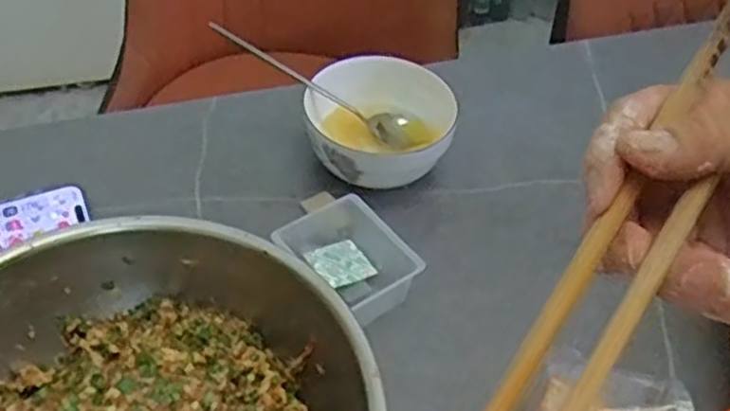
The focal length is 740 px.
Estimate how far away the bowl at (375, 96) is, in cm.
63.5
